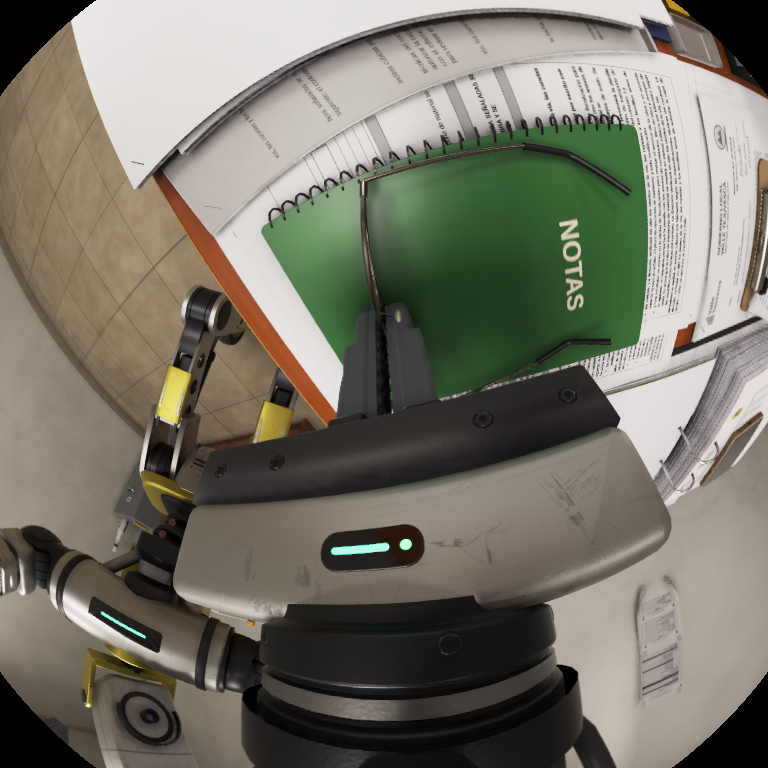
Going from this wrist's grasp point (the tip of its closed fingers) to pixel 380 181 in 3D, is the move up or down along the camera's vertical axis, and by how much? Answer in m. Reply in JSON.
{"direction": "up", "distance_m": 0.060}

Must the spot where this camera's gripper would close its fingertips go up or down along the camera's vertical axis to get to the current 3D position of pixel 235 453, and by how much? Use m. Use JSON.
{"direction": "down", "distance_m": 0.052}

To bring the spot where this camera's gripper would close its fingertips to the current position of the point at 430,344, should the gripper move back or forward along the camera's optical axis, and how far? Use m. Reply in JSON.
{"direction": "forward", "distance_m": 0.021}

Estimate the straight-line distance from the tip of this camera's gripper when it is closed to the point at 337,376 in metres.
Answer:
0.073

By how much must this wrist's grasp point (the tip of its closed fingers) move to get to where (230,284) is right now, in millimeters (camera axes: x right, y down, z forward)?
(-101, -33, 14)

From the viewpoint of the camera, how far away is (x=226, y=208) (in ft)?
0.404

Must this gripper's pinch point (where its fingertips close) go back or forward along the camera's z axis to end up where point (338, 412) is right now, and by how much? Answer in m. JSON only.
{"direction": "back", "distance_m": 0.055}

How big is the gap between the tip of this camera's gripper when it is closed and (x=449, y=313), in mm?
37

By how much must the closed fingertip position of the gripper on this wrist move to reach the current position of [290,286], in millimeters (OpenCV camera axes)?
(-57, -27, 11)

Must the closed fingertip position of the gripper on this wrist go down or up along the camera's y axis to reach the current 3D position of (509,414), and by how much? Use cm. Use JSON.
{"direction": "down", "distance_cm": 3.8}

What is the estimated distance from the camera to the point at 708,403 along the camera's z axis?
0.579ft

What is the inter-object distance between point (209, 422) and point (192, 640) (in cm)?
157.0

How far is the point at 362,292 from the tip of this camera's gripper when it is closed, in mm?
21

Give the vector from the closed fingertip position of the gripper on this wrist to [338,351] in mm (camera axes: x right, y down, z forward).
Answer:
(-29, 12, 28)

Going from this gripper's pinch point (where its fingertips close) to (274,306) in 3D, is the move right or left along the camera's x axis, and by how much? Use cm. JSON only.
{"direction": "left", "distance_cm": 7.1}

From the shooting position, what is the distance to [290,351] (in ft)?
0.655

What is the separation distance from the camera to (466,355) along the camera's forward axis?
0.570 ft

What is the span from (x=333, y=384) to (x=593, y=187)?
0.695 feet

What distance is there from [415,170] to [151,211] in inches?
47.79

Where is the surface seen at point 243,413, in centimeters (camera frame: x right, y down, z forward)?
(-76.9, 16.1, 145.1)
